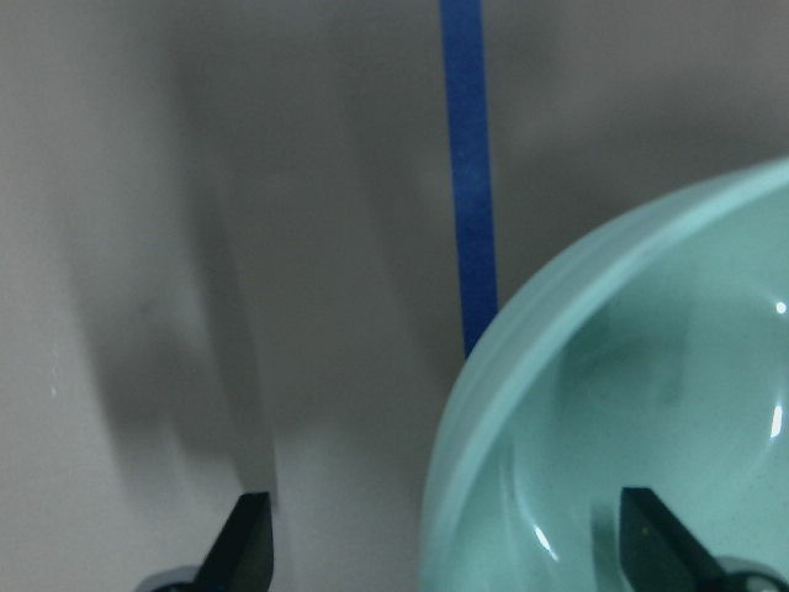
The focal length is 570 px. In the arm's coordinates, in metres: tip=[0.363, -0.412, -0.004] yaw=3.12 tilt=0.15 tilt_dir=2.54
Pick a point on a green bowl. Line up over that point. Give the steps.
Green bowl: pixel (634, 366)
Going straight down, the gripper lands at: (442, 503)
Error right in the image ≈ 0.052 m
Error up in the image ≈ 0.039 m
Image right, in the arm's axes = (cos(yaw), sin(yaw)) = (cos(3.12), sin(3.12)) = (-1.000, 0.022)
Image up, in the arm's axes = (-sin(yaw), cos(yaw)) = (-0.022, -1.000)
Move = error right × image right + error up × image up = 0.052 × (-1.000, 0.022) + 0.039 × (-0.022, -1.000) = (-0.053, -0.038) m
New position = tip + move = (0.363, -0.412) + (-0.053, -0.038) = (0.310, -0.450) m
Distance to move = √((-0.053)² + (-0.038)²) = 0.065 m
Lined up before moving (within 0.02 m)? 0.065 ≥ 0.02, so no
